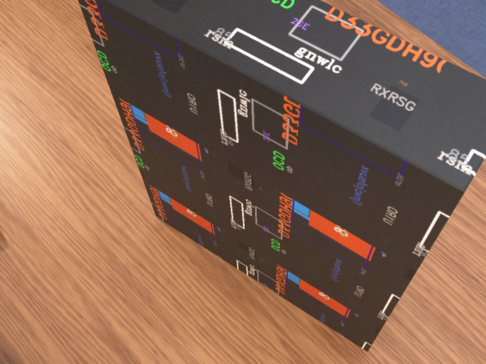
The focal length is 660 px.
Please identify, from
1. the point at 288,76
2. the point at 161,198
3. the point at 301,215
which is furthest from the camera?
the point at 161,198

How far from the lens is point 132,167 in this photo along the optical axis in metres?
0.572

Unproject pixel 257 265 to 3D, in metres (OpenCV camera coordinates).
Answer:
(0.010, 0.062, 0.486)

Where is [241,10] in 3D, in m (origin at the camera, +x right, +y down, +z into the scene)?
(-0.001, -0.077, 0.296)

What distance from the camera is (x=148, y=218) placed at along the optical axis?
55.0 centimetres

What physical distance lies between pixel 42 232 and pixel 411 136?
372mm

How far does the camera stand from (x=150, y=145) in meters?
0.421

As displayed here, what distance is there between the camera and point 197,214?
477mm

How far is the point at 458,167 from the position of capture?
0.841 feet

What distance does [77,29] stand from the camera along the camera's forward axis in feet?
2.115

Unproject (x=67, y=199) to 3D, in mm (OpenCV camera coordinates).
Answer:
(-150, 15, 560)

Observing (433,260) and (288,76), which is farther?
(433,260)

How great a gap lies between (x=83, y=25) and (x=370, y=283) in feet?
1.351

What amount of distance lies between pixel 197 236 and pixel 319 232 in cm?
17.5

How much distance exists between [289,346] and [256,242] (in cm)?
10.1

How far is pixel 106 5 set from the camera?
0.306 m

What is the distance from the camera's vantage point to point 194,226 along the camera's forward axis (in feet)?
1.656

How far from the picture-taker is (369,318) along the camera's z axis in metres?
0.431

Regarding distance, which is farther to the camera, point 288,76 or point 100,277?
point 100,277

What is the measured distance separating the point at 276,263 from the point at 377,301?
0.084 metres

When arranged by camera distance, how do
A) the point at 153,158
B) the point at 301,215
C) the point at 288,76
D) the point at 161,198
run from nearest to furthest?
the point at 288,76 < the point at 301,215 < the point at 153,158 < the point at 161,198

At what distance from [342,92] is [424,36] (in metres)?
0.392
